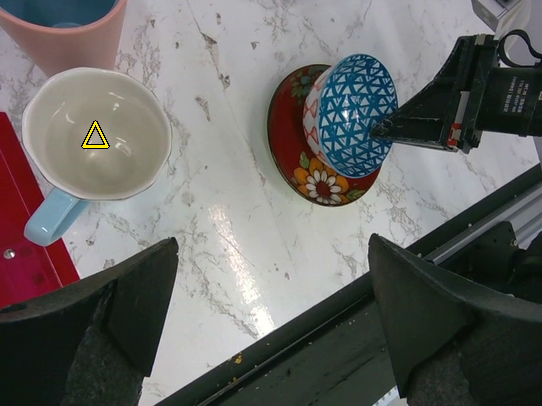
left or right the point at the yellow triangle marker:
Left.
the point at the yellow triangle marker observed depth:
12 in.
